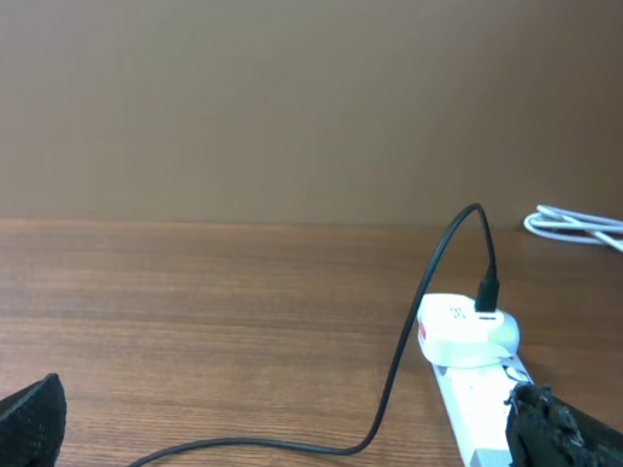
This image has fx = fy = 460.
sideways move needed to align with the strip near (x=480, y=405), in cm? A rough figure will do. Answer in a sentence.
The lateral shift required before the jaws line up with the strip near (x=480, y=405) is 13 cm right.
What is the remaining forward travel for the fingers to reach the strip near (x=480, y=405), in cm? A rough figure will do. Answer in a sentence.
Looking down the gripper's axis, the fingertips are behind the strip near (x=480, y=405) by 17 cm.
